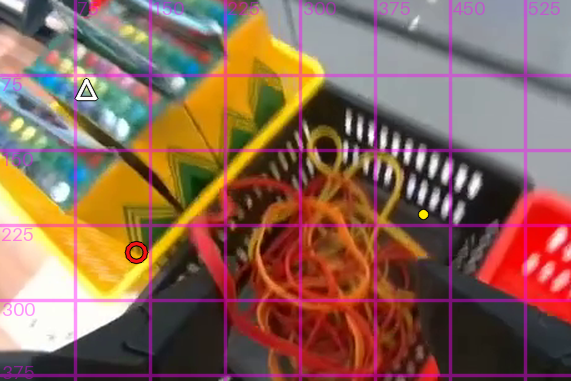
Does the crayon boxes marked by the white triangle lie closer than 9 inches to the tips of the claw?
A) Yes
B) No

A)

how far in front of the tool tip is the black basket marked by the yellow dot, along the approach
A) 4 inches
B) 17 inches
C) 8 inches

A)

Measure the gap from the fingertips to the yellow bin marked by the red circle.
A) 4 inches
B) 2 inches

A)

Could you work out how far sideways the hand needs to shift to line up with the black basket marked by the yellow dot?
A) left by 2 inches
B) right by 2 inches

B)

